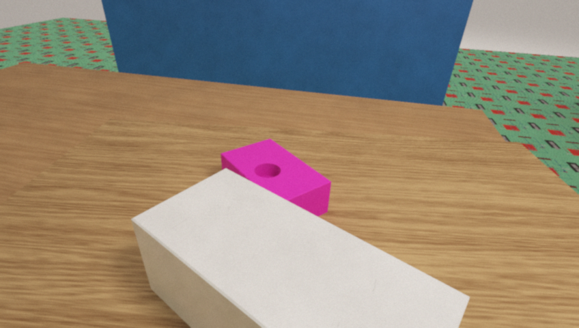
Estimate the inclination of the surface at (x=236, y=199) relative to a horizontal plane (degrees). approx. 0 degrees
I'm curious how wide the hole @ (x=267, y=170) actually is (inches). approx. 0.8 inches
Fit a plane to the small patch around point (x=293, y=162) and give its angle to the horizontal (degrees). approx. 0 degrees
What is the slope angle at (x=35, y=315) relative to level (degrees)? approx. 0 degrees
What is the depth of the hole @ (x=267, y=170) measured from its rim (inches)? approx. 0.5 inches
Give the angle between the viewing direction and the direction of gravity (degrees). approx. 58 degrees
